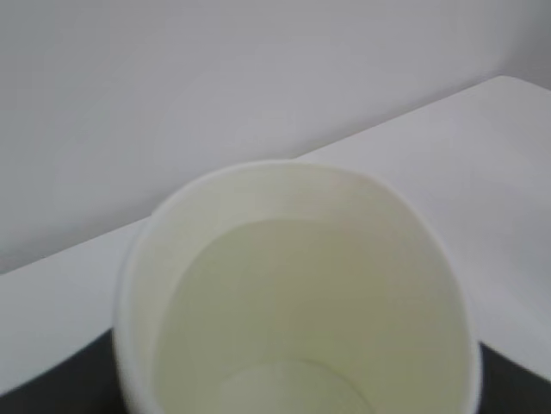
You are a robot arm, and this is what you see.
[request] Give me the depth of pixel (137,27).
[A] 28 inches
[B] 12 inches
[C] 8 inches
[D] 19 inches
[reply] B
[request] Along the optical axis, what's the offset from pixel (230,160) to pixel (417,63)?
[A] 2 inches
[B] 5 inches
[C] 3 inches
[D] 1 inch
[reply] B
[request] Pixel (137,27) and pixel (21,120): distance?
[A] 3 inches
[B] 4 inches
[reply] B
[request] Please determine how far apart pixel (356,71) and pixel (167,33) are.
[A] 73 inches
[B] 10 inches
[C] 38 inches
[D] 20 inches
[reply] B
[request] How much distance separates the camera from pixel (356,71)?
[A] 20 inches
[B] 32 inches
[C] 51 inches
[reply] A
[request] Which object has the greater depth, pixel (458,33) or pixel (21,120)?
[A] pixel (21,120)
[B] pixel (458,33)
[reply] B
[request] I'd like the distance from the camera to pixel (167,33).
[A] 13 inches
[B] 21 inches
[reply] A
